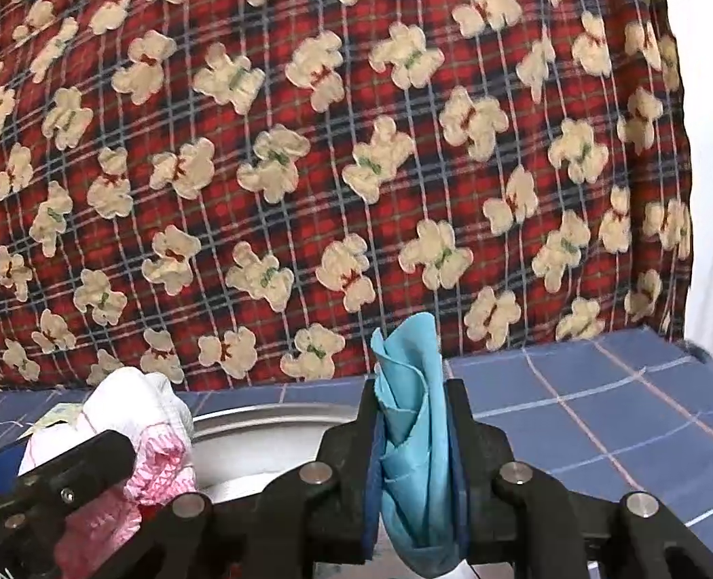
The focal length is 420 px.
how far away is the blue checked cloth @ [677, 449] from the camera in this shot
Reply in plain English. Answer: The blue checked cloth @ [677, 449] has a depth from the camera of 23 cm.
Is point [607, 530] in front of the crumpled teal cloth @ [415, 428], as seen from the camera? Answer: yes
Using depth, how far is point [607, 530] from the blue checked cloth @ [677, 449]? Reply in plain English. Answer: distance from point [607, 530] to the blue checked cloth @ [677, 449] is roughly 27 cm
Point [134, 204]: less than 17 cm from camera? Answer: no
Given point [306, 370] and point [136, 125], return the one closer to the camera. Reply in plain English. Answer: From the camera's viewpoint, the closer of point [306, 370] and point [136, 125] is point [136, 125].
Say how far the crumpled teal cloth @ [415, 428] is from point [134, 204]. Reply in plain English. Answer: The estimated distance from point [134, 204] to the crumpled teal cloth @ [415, 428] is 41 cm.
